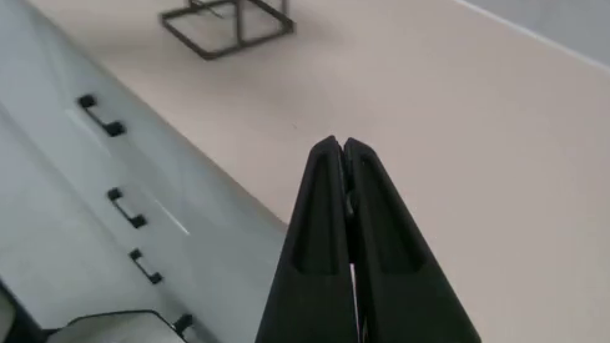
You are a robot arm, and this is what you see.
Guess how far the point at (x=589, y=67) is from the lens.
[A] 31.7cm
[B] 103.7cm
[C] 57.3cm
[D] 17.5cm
[C] 57.3cm
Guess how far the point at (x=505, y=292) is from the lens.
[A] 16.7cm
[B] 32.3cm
[B] 32.3cm
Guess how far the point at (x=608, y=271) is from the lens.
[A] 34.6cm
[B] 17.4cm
[A] 34.6cm
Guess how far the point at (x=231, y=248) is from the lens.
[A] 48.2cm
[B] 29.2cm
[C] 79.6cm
[A] 48.2cm
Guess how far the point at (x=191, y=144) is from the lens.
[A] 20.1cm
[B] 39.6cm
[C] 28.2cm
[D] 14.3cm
[B] 39.6cm
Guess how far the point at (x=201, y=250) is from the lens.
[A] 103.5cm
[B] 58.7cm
[B] 58.7cm
